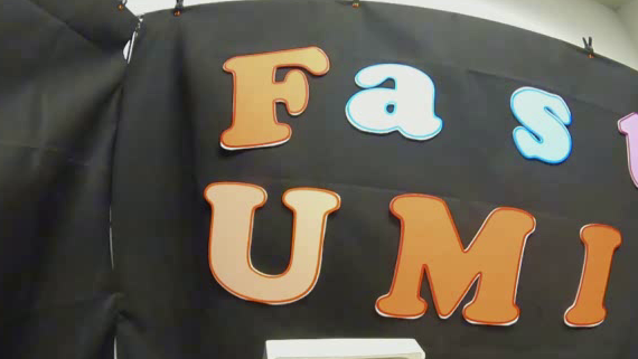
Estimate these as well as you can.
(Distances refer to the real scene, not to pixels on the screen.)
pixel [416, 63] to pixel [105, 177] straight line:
915 mm.
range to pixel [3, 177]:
513 mm.
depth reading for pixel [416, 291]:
760 mm.
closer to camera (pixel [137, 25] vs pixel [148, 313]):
Pixel [148, 313].
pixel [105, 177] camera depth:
874 mm.
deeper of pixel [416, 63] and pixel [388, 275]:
Pixel [416, 63].
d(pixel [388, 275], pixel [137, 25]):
1180 mm.
